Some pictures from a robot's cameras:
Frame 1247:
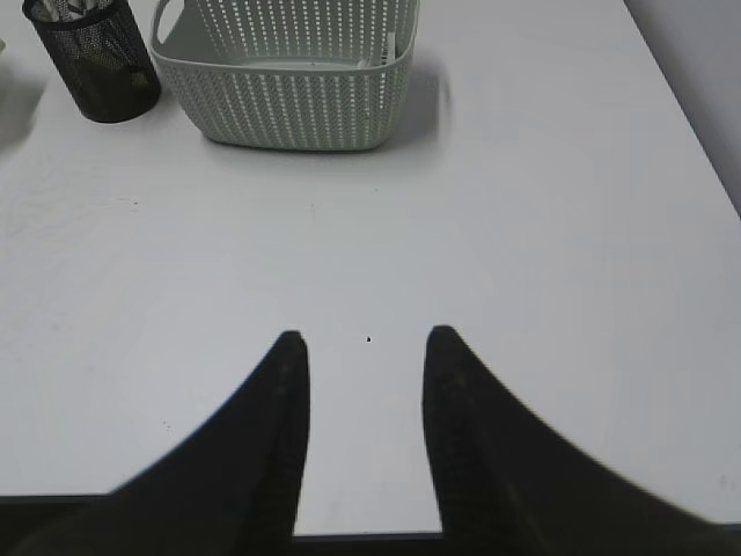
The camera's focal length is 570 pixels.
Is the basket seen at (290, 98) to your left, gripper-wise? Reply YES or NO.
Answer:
YES
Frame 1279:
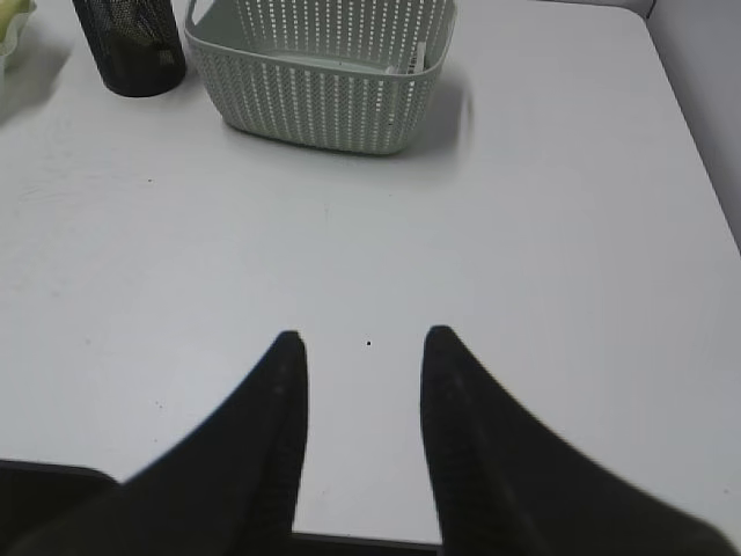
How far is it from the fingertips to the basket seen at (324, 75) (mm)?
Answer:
325 mm
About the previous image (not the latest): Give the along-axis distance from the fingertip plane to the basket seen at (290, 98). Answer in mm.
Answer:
332 mm
